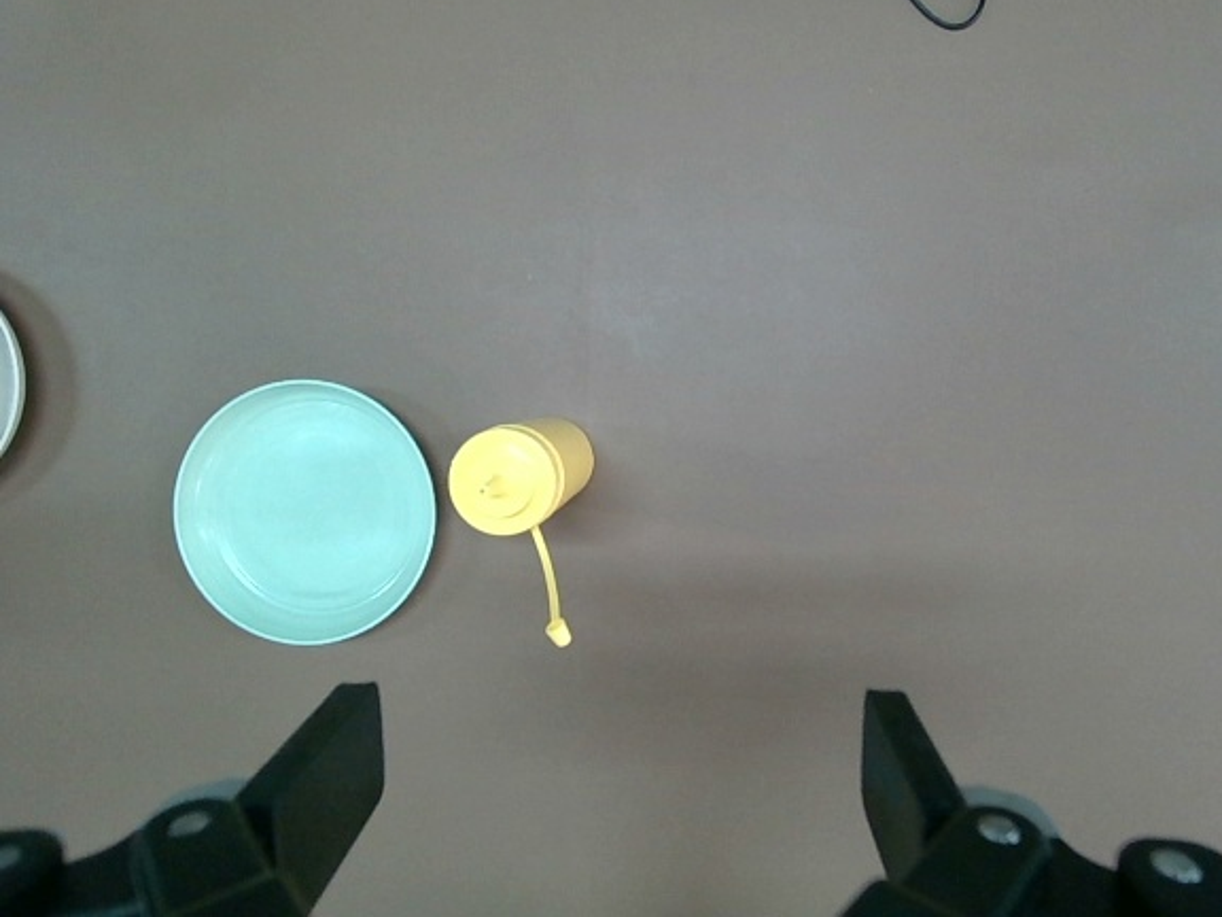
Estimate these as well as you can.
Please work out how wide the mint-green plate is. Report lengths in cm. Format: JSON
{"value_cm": 19.4}

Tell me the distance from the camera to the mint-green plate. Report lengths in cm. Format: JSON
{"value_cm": 62.5}

